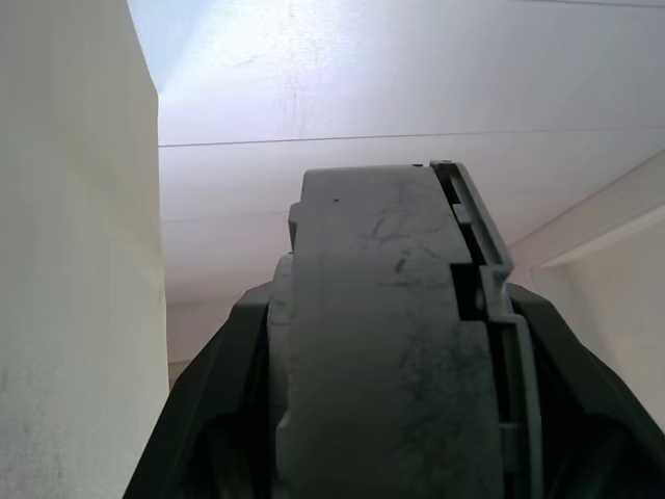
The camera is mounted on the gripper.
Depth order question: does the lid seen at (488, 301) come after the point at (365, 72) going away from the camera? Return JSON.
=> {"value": false}
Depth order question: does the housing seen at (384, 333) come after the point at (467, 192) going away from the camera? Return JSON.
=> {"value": false}
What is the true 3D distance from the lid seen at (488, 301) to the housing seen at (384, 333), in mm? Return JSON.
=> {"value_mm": 20}
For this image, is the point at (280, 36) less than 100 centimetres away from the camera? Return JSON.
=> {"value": true}
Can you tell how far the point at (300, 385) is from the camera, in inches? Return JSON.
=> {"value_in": 2.5}
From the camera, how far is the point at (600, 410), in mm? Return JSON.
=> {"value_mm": 61}
